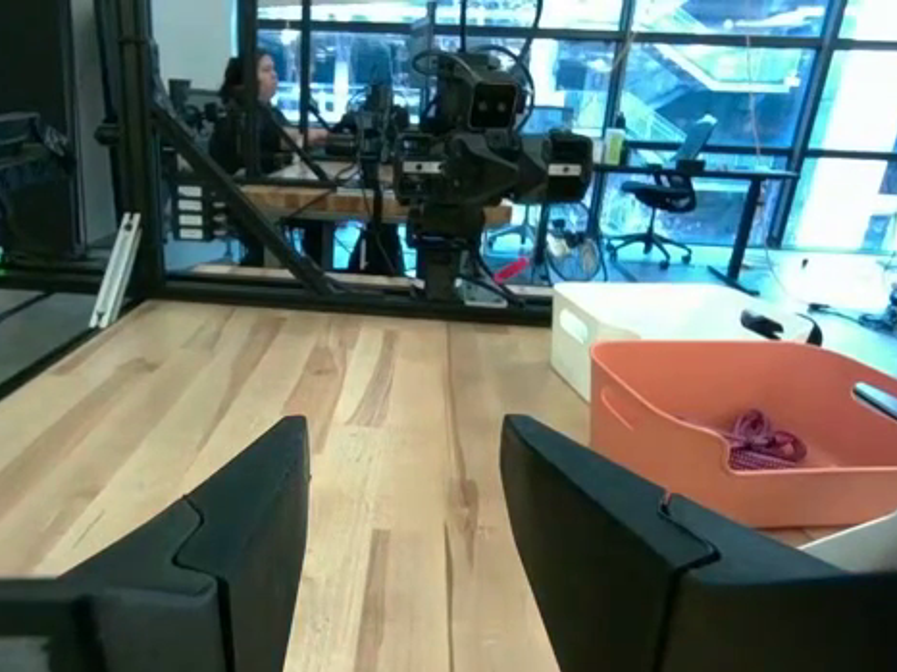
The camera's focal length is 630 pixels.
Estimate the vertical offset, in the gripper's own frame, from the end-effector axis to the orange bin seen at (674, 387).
down 14.7 cm
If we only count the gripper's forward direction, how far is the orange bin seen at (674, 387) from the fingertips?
34.8 cm
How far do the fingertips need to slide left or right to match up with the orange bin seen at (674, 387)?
right 23.3 cm
